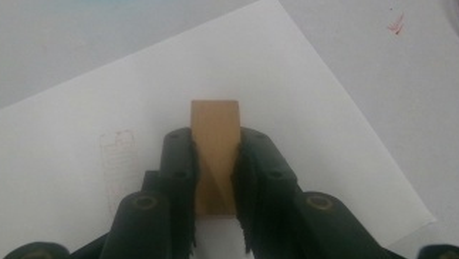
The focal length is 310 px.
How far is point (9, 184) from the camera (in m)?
0.110
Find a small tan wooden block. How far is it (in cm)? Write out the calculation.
Position in the image: (215, 114)
Edge pixels: (215, 101), (215, 215)
Size in pixels = 215 - 101 = 114 px
True size ≈ 3.5 cm
Depth = focal length * true size / size in pixels = 310 * 3.5 / 114 = 9.5 cm
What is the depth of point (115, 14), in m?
0.132
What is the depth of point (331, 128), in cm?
12.1
